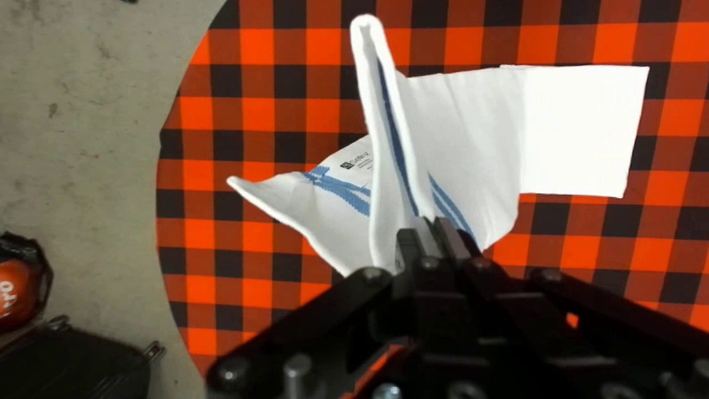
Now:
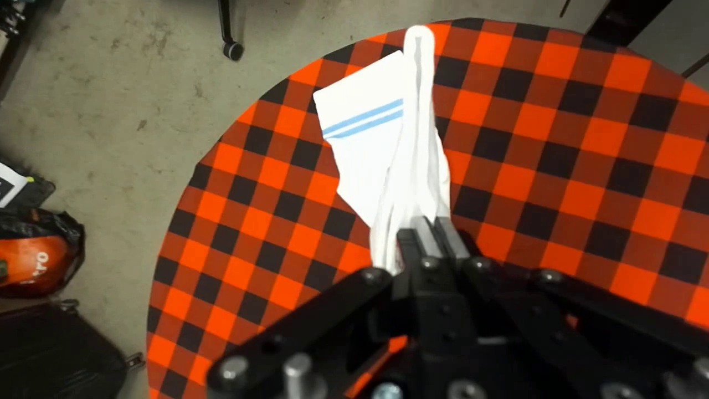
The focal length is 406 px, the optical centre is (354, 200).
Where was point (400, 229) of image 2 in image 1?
moved
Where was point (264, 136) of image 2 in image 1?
[231, 74]
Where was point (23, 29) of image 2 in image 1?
out of view
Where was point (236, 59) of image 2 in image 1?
[133, 0]
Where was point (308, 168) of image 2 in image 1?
[298, 98]
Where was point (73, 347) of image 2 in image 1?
[83, 360]
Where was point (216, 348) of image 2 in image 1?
[261, 319]
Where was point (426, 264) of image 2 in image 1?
on the gripper
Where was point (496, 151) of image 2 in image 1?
[509, 14]
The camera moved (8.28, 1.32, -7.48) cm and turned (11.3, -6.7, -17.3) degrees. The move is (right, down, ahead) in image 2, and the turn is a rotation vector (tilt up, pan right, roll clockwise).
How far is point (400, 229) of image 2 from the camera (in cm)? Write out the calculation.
Same point in image 1: it moved, so can't triangulate
Depth by eye ≈ 16.4 cm
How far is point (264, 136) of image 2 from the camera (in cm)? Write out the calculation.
Same point in image 1: (231, 74)
Lens distortion: small
With the camera's turn undone = (231, 74) rotated by (-11.3, 6.7, 17.3) degrees = (313, 137)
Disparity in x = 313 − 264 = 49 px
Pixels from centre = 313 − 354 = -41 px
Depth = (focal length × move right − pixels from centre × move ahead) / disparity = (406 × 8.28 − (-41) × (-7.48)) / 49 = (3361.68 − 306.68) / 49 = 3055 / 49 = 62.3 cm
